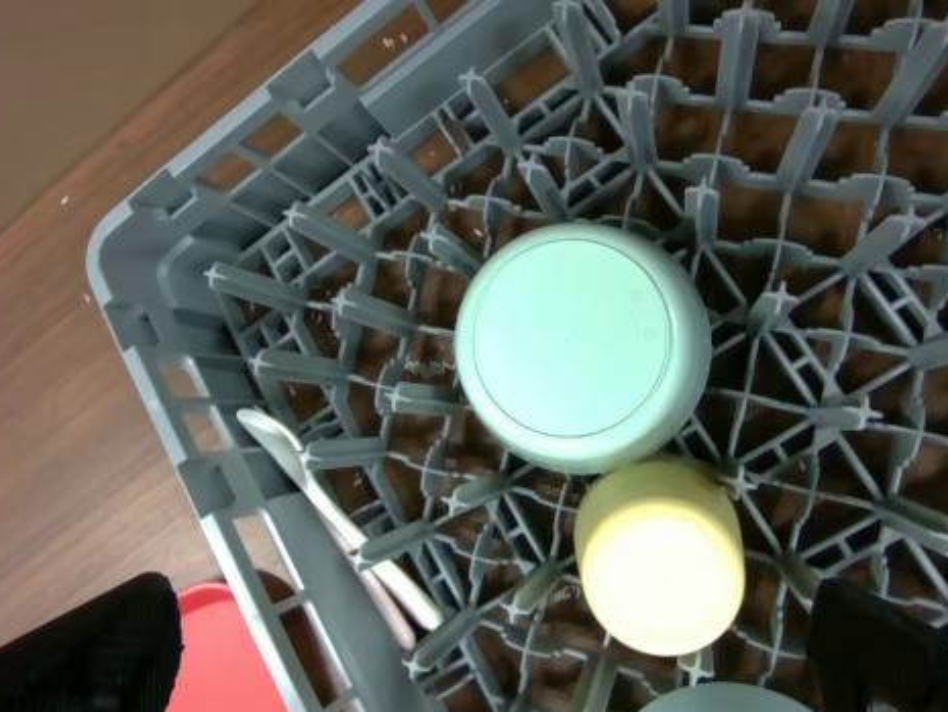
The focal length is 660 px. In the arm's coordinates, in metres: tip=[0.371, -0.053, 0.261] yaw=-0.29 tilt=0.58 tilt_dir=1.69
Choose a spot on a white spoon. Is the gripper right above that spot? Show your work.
White spoon: at (276, 437)
Where the gripper would land: (605, 499)
Gap right in the picture ~ -0.180 m
Gap up in the picture ~ 0.022 m
Picture right, in the arm's axes = (cos(yaw), sin(yaw)) = (cos(-0.29), sin(-0.29)) = (0.958, -0.286)
Picture up, in the arm's axes = (-sin(yaw), cos(yaw)) = (0.286, 0.958)
Move = gap right * picture right + gap up * picture up = -0.180 * (0.958, -0.286) + 0.022 * (0.286, 0.958) = (-0.166, 0.073) m
Goal = tip + move = (0.371, -0.053) + (-0.166, 0.073) = (0.205, 0.020) m
Length of the move = sqrt((-0.166)**2 + 0.073**2) = 0.181 m
Lined up (within 0.02 m)? 0.181 >= 0.02, so no
